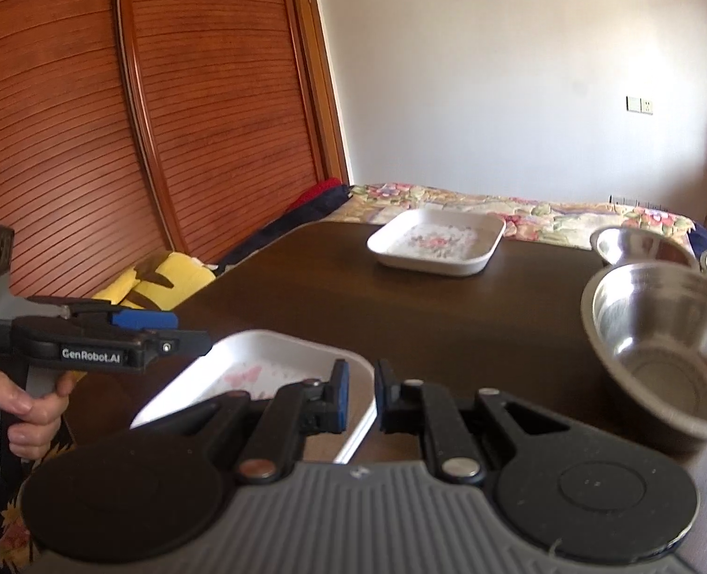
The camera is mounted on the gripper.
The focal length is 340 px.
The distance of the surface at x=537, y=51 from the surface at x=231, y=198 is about 1765 mm.
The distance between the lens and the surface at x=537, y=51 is 1376 mm.
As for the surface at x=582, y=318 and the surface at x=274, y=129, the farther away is the surface at x=274, y=129.
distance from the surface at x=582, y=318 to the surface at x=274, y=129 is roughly 1191 mm
